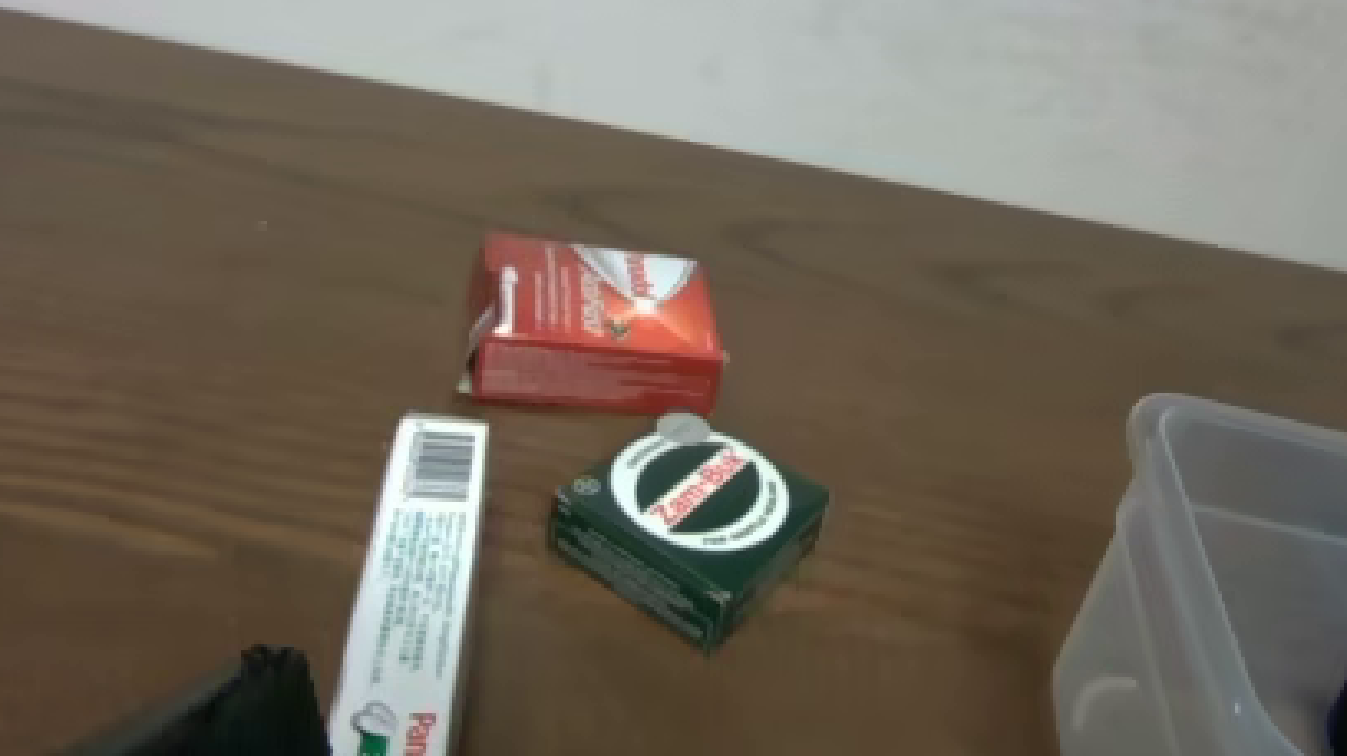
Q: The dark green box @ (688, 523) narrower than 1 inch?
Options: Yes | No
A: No
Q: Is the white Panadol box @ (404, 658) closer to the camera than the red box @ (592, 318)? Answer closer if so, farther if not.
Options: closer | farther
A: closer
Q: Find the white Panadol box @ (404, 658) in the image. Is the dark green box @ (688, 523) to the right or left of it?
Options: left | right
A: right
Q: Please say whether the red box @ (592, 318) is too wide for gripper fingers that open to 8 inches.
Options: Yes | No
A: No
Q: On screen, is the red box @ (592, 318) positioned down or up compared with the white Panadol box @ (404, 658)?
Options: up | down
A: up
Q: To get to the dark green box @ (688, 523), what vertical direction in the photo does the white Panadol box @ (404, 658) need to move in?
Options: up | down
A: up
